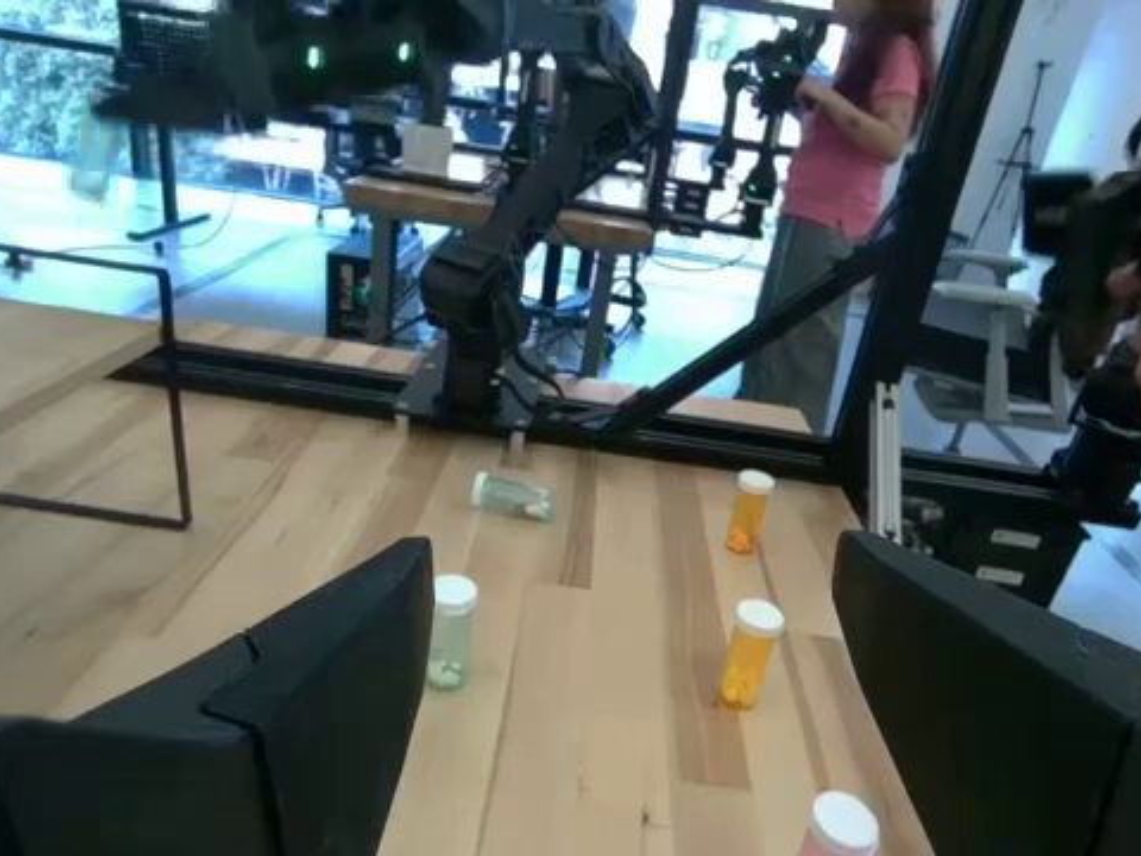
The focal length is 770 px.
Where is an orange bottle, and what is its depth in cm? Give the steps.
Pixel: (754, 483)
Edge pixels: (742, 553), (758, 471)
Size in the image = √((758 − 742)² + (553 − 471)²) = 84 px
Actual size ≈ 6.6 cm
Depth = focal length × actual size / size in the image = 770 × 6.6 / 84 = 60.5 cm
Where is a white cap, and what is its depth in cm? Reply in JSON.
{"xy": [837, 812], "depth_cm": 31.3}
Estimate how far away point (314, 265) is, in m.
4.016
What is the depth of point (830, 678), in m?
0.483
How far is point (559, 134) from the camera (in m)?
0.722
